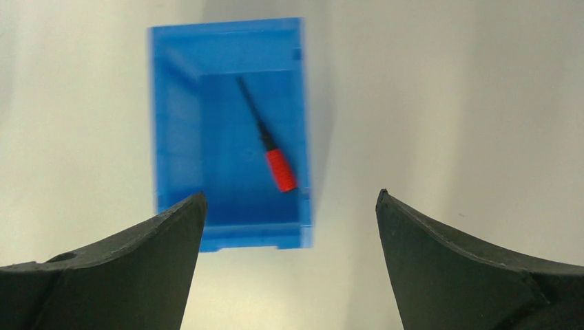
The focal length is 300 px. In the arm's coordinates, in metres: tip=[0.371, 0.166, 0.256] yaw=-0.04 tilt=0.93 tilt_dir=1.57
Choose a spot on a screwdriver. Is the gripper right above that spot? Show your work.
Screwdriver: at (282, 174)
Where the gripper would land: (298, 186)
Error right in the image ≈ -0.023 m
Error up in the image ≈ 0.013 m
Image right, in the arm's axes = (cos(yaw), sin(yaw)) = (cos(-0.04), sin(-0.04)) = (0.999, -0.040)
Image up, in the arm's axes = (-sin(yaw), cos(yaw)) = (0.040, 0.999)
Move = error right · image right + error up · image up = -0.023 · (0.999, -0.040) + 0.013 · (0.040, 0.999) = (-0.022, 0.014) m
Goal = tip + move = (0.371, 0.166) + (-0.022, 0.014) = (0.349, 0.180) m
Length of the move = √((-0.022)² + 0.014²) = 0.026 m
Lined up (within 0.02 m)? 0.026 ≥ 0.02, so no
